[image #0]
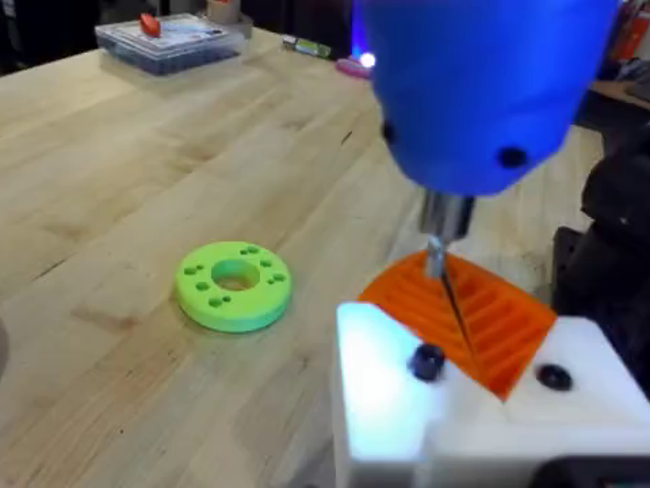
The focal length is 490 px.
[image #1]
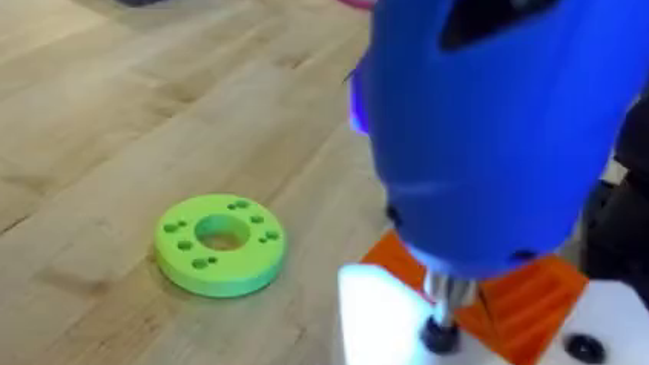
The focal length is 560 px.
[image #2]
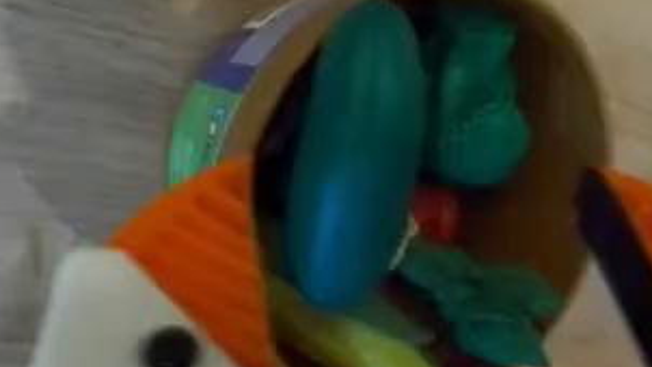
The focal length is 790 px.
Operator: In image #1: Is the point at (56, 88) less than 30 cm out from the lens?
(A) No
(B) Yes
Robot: (A)
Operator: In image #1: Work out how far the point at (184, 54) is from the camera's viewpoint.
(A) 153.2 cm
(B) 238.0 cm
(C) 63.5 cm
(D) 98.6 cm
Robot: (C)
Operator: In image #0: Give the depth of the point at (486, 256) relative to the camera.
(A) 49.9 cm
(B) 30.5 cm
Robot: (A)
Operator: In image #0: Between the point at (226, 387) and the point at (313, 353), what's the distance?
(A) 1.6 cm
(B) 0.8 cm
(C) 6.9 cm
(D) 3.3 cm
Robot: (C)
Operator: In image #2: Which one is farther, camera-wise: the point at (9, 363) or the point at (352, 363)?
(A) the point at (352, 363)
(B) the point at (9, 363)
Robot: (B)
